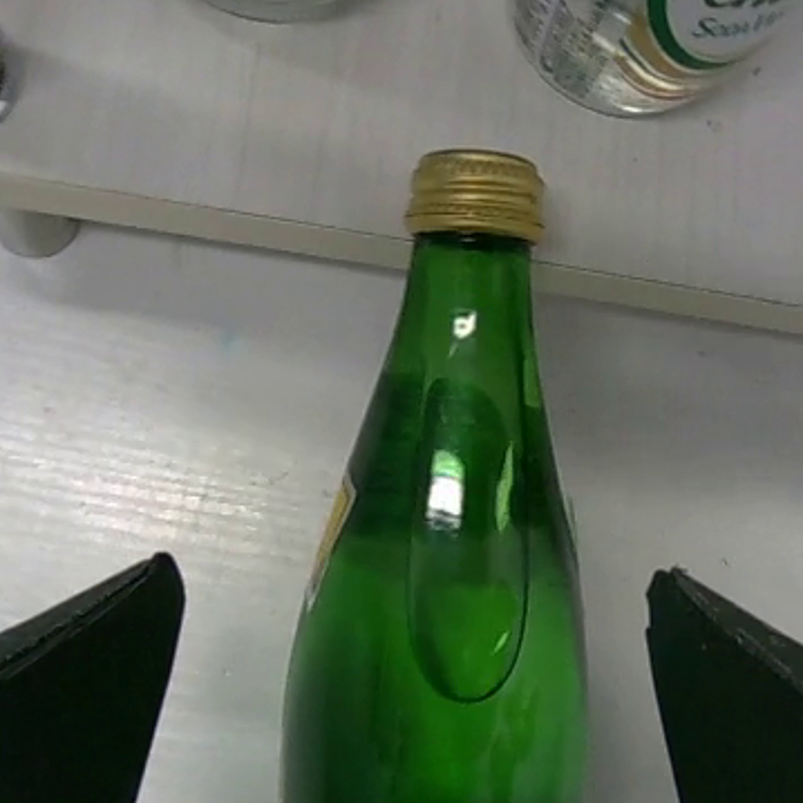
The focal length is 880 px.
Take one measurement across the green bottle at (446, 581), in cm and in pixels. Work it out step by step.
Actual span ≈ 5.6 cm
Endpoints: (309, 581), (578, 581)
Apparent span = 578 - 309 = 269 px
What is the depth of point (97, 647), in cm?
11.5
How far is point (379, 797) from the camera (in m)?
0.167
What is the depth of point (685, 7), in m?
0.159
